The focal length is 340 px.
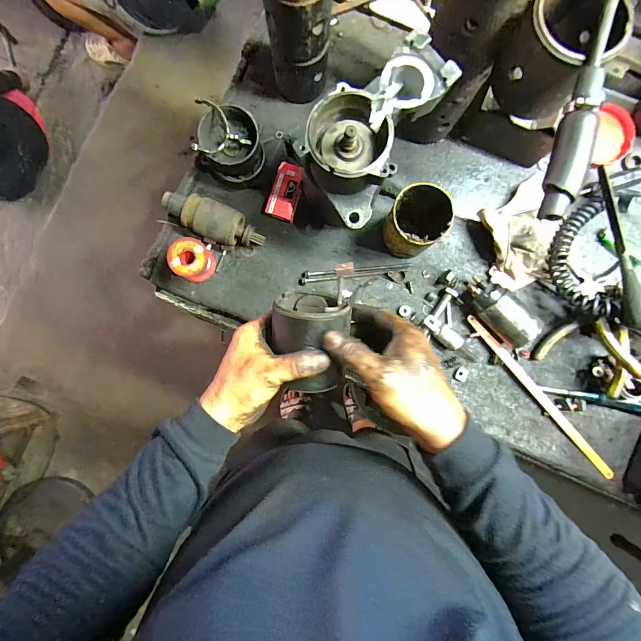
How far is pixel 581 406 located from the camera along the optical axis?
0.497 metres

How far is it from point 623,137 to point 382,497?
604mm

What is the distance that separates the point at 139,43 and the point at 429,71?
146.2 centimetres

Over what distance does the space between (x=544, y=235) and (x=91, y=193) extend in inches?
51.97

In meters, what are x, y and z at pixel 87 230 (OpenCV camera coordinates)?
(-0.806, -0.311, 1.175)

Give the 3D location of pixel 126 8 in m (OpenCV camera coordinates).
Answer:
(-0.689, -1.106, 1.203)

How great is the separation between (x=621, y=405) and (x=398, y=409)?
414 millimetres

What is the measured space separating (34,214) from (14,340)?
560mm

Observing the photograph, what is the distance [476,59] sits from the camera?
361 millimetres

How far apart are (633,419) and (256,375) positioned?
21.83 inches

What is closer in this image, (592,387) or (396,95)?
(396,95)

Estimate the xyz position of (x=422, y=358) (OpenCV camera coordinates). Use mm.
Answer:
(89, 33, 297)

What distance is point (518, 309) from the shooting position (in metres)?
0.460

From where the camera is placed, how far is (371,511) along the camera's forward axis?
0.857ft

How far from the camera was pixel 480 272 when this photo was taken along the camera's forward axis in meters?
0.508

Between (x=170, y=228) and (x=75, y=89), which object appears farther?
(x=75, y=89)

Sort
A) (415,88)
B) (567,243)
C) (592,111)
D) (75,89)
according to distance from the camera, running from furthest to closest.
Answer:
(75,89), (567,243), (415,88), (592,111)

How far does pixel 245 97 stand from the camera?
0.519m

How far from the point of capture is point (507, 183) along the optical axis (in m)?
0.506

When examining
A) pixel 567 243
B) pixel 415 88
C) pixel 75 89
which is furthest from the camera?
pixel 75 89

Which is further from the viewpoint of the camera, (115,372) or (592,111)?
(115,372)

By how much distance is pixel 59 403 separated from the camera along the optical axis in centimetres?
113.9

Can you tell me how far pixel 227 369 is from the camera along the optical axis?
328mm
